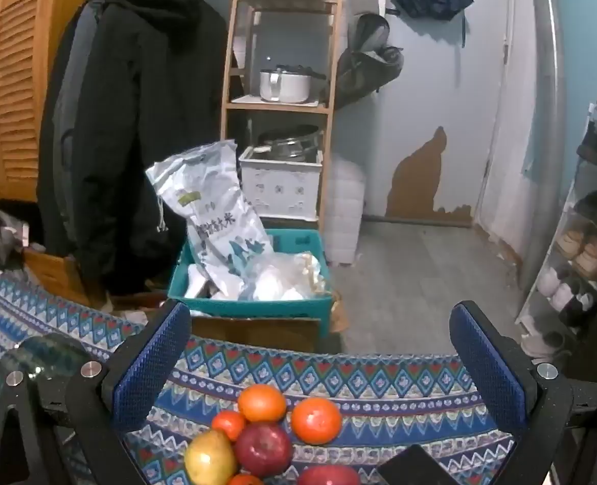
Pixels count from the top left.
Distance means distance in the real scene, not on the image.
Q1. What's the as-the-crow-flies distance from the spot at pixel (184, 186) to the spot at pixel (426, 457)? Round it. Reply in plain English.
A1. The segment joining the spot at pixel (184, 186) and the spot at pixel (426, 457) has a length of 66 centimetres.

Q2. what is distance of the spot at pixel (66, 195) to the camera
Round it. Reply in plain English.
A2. The spot at pixel (66, 195) lies at roughly 64 centimetres from the camera.

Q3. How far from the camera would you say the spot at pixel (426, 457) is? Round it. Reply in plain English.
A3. The distance from the camera to the spot at pixel (426, 457) is 33 centimetres.

